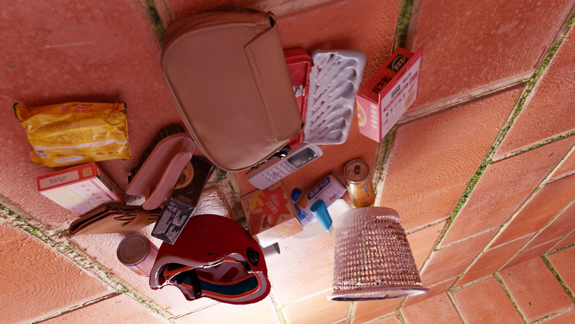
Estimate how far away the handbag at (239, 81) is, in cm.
52.4
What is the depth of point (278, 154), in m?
0.64
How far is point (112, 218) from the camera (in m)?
0.69
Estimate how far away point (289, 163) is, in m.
0.78
